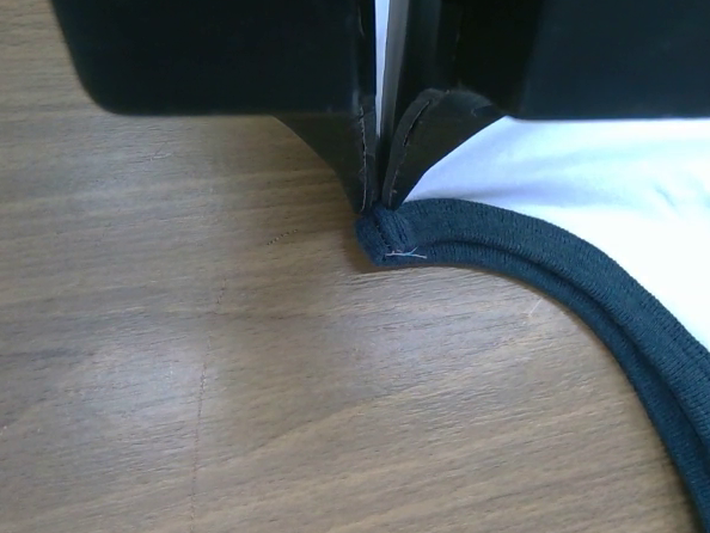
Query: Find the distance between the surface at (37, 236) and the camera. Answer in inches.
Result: 5.3 inches
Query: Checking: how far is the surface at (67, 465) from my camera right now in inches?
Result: 4.9 inches
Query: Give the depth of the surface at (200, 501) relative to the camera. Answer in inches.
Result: 5.0 inches
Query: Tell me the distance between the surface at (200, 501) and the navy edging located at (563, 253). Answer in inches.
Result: 5.3 inches
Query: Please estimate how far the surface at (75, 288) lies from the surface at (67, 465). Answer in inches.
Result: 1.9 inches
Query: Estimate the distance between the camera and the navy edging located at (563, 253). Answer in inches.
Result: 6.2 inches
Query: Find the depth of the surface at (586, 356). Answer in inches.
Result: 6.1 inches
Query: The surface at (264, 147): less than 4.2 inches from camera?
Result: no
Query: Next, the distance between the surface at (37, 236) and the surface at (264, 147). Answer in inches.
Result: 2.8 inches
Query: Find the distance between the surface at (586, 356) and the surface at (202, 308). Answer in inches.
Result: 4.8 inches
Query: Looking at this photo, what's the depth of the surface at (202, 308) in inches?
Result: 5.4 inches
